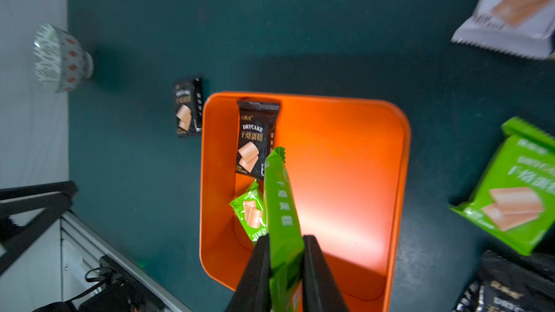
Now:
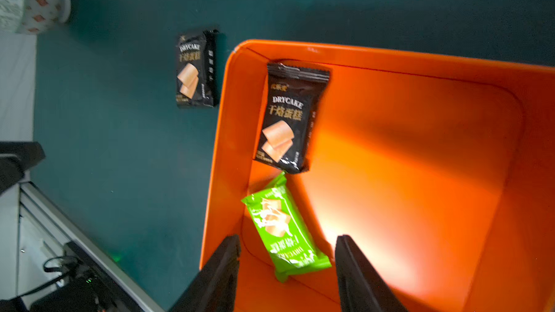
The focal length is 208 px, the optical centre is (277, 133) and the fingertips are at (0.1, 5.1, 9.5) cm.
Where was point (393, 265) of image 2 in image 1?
[337, 236]
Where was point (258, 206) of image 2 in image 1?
[241, 206]
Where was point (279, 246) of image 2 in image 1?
[258, 235]
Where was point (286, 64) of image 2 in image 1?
[250, 100]
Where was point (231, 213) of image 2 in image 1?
[222, 214]
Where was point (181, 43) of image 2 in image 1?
[176, 90]
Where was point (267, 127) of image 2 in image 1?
[240, 147]
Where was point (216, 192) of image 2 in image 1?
[206, 199]
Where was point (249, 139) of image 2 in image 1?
[231, 157]
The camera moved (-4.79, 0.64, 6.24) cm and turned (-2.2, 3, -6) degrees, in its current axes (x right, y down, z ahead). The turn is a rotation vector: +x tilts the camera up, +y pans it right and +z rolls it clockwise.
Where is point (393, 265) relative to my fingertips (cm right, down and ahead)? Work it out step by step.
In image 1: (337, 236)
Lens distortion: small
Corrected for the turn = (337, 236) rotated by (2.2, -3, 6) degrees = (314, 230)
Disparity in x = 314 - 393 = -79 px
Pixels from centre = 314 - 277 = 37 px
Depth = (focal length * move right - pixels from centre * move ahead) / disparity = (208 * (-4.79) - 37 * 6.24) / (-79) = (-996.32 - 230.88) / (-79) = -1227.2 / (-79) = 15.5 cm
Right of the camera ≈ 8.6 cm
Down from the camera ≈ 9.1 cm
From the fingertips = (right, down, depth) - fingertips = (8.6, 9.1, 15.5) - (0.1, 5.1, 9.5) = (8.5, 4.0, 6.0) cm
Between the fingers? no
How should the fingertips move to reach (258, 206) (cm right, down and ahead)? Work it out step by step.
In image 1: (241, 206)
Lens distortion: small
Corrected for the turn = (241, 206) rotated by (2.2, -3, 6) degrees = (223, 193)
Disparity in x = 223 - 258 = -35 px
Pixels from centre = 223 - 277 = -54 px
Depth = (focal length * move right - pixels from centre * move ahead) / disparity = (208 * (-4.79) - (-54) * 6.24) / (-35) = (-996.32 - (-336.96)) / (-35) = -659.36 / (-35) = 18.8 cm
Right of the camera ≈ -1.8 cm
Down from the camera ≈ 6.1 cm
From the fingertips = (right, down, depth) - fingertips = (-1.8, 6.1, 18.8) - (0.1, 5.1, 9.5) = (-1.9, 1.0, 9.3) cm
Between the fingers? no
